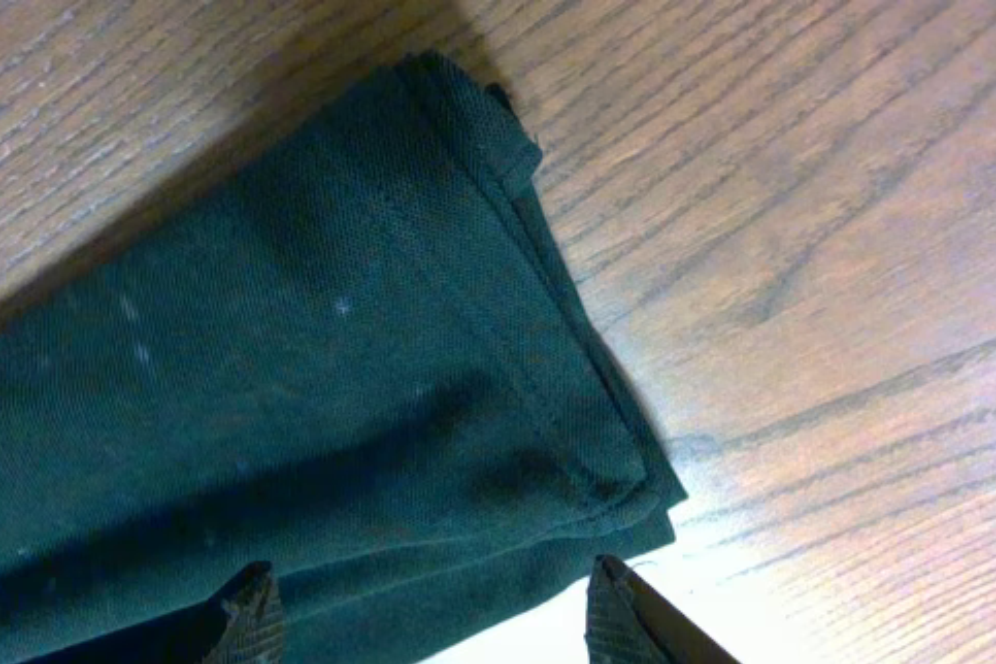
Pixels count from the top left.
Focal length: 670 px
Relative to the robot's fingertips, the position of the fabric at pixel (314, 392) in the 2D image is higher.
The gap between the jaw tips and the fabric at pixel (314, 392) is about 8.1cm.
